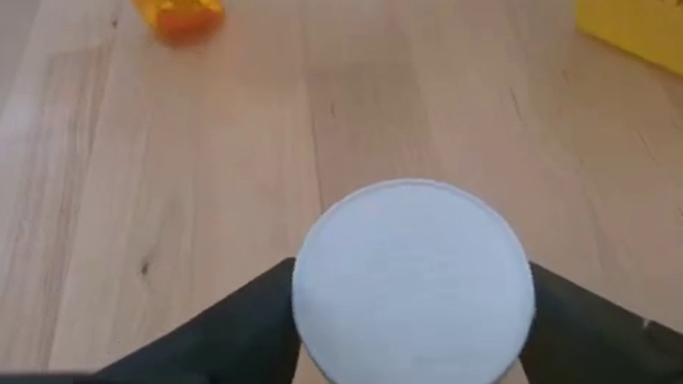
depth check: point [531, 292] vs point [47, 143], which is farther
Answer in a sentence. -> It's point [47, 143].
At what distance from the camera does point [256, 148] appear (millimeters)? Tell me briefly. -> Looks like 198 millimetres.
How far would I have to move to get from point [47, 143] to point [6, 156] in a straight line (millimeters)? Tell me briefly. -> About 18 millimetres apart.
Point [339, 302] and point [6, 156]: which of them is farther from the lens? Answer in a sentence. -> The farther one is point [6, 156].
Can you tell how far point [311, 317] is from the camera (millimeters)? Answer in a sentence. -> That's 91 millimetres.
